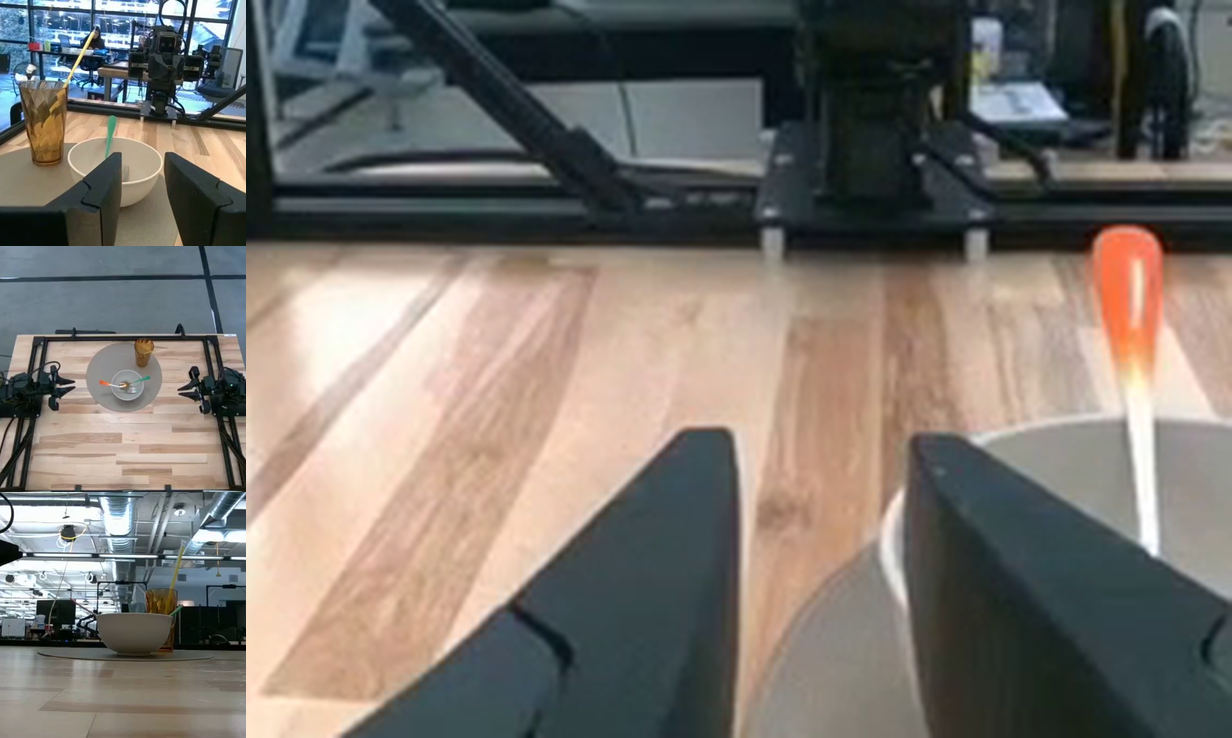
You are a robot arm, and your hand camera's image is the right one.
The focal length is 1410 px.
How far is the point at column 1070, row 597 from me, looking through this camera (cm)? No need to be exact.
8 centimeters.
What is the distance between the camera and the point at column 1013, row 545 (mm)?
86 millimeters.
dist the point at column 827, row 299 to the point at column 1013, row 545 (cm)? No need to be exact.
60 centimeters.
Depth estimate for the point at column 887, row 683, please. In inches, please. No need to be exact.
16 inches.
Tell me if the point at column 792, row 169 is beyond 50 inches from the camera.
No.
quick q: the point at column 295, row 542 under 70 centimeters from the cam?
Yes.
